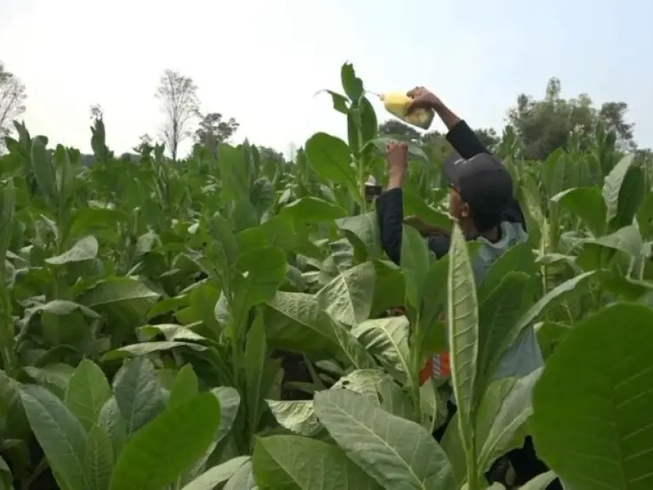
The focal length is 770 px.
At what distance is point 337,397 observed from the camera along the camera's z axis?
1.01 m

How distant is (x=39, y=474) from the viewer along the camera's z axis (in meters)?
2.19

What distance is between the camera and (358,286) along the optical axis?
6.62 ft

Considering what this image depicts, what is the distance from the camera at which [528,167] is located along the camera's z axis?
22.2 ft

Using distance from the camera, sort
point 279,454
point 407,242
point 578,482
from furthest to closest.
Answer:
1. point 407,242
2. point 279,454
3. point 578,482

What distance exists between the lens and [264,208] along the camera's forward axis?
3.34m

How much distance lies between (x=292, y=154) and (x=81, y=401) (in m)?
9.24

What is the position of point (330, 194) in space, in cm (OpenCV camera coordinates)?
(2, -26, 390)

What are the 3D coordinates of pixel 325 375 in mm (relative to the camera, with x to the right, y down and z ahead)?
(-3, 410, 2402)

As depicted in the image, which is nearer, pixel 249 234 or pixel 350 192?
pixel 249 234

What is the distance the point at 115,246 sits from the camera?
357cm

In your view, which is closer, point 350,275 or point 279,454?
point 279,454

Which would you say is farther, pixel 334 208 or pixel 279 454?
pixel 334 208

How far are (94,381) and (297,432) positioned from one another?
557 mm

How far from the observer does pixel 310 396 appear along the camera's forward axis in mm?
2559

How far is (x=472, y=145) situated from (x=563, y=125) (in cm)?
3635

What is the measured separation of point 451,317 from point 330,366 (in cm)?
137

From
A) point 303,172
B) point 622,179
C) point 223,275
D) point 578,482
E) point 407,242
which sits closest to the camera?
point 578,482

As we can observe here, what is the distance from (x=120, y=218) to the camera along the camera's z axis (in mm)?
2795

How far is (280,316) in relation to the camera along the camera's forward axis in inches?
79.4

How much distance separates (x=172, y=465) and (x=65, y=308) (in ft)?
4.81

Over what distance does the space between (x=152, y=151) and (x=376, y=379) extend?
16.3 feet

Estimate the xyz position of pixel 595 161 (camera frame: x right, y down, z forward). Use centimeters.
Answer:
(144, -45, 409)
